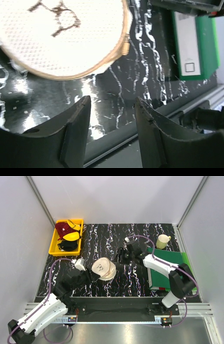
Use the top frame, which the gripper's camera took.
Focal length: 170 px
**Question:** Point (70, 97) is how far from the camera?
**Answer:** About 27.3 centimeters

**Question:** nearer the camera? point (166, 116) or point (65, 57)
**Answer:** Point (65, 57)

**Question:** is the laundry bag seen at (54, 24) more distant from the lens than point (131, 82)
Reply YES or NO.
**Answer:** NO

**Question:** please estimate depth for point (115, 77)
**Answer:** About 33.4 centimeters

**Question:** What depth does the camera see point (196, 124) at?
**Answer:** About 50.9 centimeters

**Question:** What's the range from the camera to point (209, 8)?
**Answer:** About 18.2 centimeters

